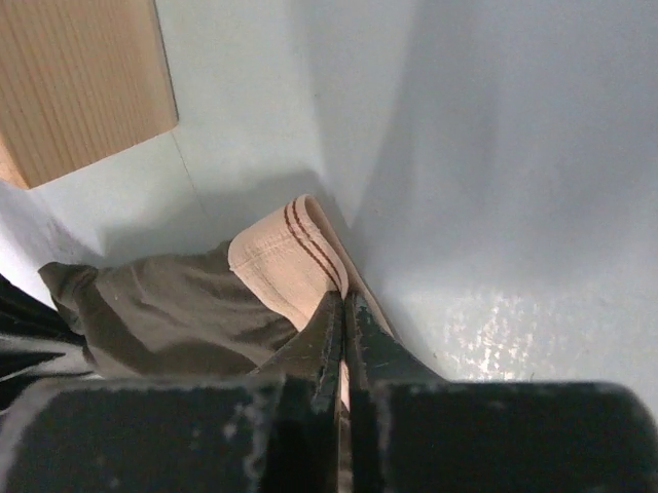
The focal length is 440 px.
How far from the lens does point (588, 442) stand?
0.03 meters

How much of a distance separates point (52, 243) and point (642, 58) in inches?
12.32

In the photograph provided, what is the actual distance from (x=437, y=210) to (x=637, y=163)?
0.05 metres

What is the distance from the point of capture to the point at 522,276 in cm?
11.2

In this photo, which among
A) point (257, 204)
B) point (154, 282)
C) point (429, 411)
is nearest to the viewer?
point (429, 411)

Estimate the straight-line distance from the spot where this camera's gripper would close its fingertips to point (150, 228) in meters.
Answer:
0.11

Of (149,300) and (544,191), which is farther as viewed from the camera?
(149,300)

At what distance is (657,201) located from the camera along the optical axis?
0.09 meters

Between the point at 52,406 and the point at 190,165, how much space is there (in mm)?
140

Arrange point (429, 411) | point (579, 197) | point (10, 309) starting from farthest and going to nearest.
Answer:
point (10, 309)
point (579, 197)
point (429, 411)

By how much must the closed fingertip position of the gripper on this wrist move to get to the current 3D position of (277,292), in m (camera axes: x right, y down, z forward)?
(-0.024, -0.002, 0.007)

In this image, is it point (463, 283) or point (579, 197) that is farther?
point (463, 283)

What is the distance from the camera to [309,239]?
137 mm

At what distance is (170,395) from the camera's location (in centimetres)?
3.4

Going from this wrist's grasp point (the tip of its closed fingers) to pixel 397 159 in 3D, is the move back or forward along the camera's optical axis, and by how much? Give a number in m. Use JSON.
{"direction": "back", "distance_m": 0.034}

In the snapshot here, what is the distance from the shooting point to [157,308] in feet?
0.72

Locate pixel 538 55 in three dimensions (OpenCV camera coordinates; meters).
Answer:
(0.041, -0.038, 0.085)

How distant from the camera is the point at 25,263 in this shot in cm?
33.8

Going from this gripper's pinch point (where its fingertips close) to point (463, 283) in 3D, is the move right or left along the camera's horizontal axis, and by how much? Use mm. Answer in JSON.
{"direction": "right", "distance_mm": 33}

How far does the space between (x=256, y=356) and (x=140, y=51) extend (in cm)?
12.4

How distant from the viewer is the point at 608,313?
0.343 feet

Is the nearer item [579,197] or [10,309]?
[579,197]

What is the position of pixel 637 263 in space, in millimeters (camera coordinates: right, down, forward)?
(69, 4, 95)

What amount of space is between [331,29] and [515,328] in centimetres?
9.3

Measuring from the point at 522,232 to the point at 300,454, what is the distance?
0.08m

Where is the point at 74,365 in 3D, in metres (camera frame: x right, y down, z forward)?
(-0.164, 0.077, 0.289)

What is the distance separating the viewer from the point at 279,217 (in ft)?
0.46
